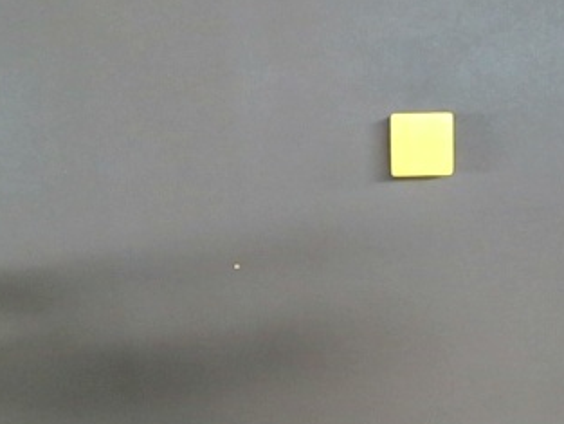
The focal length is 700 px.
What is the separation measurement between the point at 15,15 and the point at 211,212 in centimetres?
23.7

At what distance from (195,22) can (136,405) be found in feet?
1.139

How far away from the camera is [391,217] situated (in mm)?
600

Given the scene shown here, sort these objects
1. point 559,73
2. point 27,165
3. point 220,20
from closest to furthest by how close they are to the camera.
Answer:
point 559,73, point 220,20, point 27,165

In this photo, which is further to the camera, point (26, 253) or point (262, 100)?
point (26, 253)

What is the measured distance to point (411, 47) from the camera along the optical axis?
0.580 m

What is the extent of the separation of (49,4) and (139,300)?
0.875 feet

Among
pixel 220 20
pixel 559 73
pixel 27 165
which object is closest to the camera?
pixel 559 73

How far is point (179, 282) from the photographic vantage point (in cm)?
63.5

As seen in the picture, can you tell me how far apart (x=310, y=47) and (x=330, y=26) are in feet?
0.080

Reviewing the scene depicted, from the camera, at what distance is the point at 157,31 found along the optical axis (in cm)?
60.9

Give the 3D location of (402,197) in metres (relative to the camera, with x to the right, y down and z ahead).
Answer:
(0.105, -0.012, 0.596)

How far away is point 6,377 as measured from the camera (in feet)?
2.201

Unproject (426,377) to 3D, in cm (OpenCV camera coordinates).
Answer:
(13.0, 14.9, 61.3)

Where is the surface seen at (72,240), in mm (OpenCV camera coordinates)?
(-184, 26, 644)

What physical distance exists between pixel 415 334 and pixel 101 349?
285mm

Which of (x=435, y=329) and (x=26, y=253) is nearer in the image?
(x=435, y=329)

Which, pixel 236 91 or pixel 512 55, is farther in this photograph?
pixel 236 91

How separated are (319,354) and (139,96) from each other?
0.903 ft

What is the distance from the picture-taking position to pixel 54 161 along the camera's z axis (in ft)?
2.091

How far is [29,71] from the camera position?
63.0 cm

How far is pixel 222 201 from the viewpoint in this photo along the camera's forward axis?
0.620 meters

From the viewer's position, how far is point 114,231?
638mm
